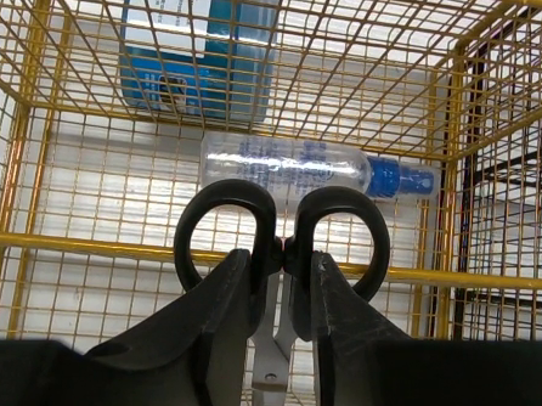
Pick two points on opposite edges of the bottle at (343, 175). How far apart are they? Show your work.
True size ≈ 13.7 cm
Edge pixels: (201, 162), (436, 184)
Size in the image = √((436 − 201)² + (184 − 162)²) = 236 px
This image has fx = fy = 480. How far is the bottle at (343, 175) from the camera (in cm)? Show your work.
Depth = focal length × true size / size in the image = 480 × 13.7 / 236 = 27.9 cm
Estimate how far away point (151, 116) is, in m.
0.28
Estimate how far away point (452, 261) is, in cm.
30.3
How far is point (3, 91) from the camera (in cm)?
24.4
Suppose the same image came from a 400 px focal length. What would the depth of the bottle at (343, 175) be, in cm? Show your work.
Depth = focal length × true size / size in the image = 400 × 13.7 / 236 = 23.2 cm
